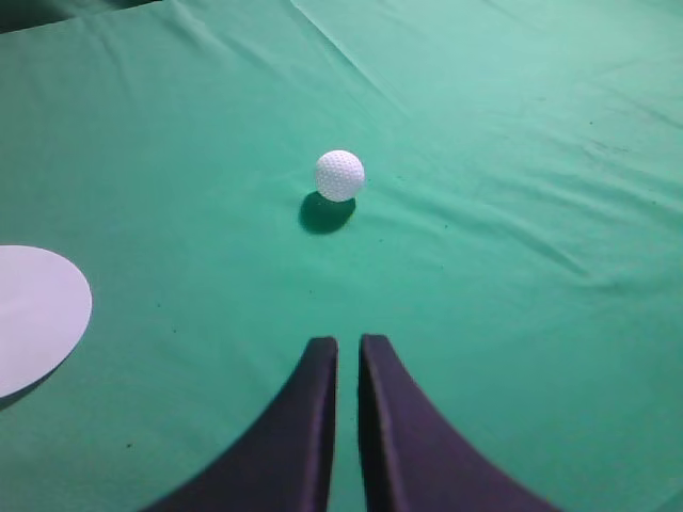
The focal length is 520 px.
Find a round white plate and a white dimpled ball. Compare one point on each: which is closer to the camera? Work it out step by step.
Round white plate: at (46, 299), depth ≈ 34.3 cm
White dimpled ball: at (339, 175), depth ≈ 38.9 cm
Depths: 34.3 < 38.9
Closer: round white plate
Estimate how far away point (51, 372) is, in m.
0.314
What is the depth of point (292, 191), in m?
0.426
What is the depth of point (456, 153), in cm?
46.1
